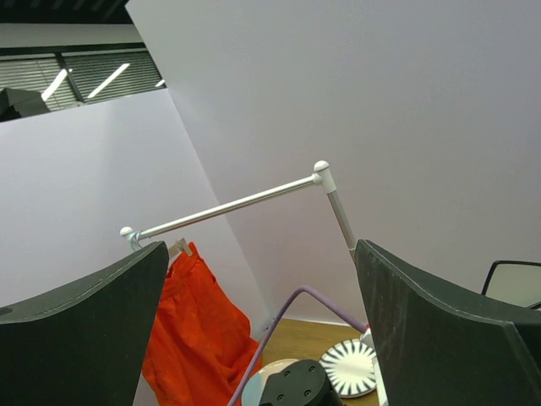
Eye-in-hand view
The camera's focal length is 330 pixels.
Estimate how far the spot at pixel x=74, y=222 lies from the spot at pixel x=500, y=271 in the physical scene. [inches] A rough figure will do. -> 36 in
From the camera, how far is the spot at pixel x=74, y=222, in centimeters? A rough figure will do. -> 86 cm
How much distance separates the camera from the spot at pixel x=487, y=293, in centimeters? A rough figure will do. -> 37 cm
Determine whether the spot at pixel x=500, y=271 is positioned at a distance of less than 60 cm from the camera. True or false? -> True
